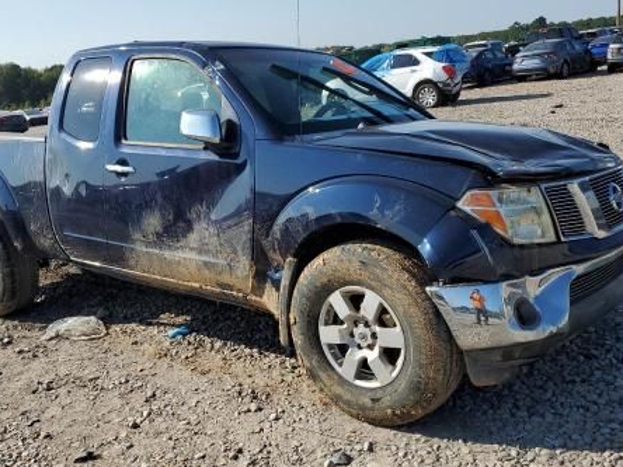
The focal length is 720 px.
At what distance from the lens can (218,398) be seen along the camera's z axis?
384 cm

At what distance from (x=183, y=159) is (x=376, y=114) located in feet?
3.89

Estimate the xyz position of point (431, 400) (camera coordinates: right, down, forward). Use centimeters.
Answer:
(53, 74, 321)

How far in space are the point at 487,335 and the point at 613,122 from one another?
11348mm

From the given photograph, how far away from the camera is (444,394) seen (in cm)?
320

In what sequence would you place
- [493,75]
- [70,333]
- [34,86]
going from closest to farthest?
[70,333] < [493,75] < [34,86]

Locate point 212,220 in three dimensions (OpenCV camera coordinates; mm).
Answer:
(-538, -69, 3881)

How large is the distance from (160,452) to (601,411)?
206 centimetres

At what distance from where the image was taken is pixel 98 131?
4.42 metres

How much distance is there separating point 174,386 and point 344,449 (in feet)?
3.97

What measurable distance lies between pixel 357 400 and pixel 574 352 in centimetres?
135

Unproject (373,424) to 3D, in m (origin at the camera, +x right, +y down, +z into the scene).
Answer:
(0.30, 0.91, 3.42)

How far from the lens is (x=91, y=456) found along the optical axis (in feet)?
10.9

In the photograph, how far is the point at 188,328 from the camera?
16.0 feet

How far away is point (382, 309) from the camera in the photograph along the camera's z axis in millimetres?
3311

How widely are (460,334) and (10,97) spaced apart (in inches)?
3196

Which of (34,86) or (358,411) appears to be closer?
(358,411)

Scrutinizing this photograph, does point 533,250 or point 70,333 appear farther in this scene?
point 70,333

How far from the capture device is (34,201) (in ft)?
15.8

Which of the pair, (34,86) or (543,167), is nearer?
(543,167)

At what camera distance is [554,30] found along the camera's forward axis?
118ft

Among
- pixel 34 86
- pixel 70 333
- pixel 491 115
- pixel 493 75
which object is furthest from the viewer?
pixel 34 86

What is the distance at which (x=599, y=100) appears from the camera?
692 inches
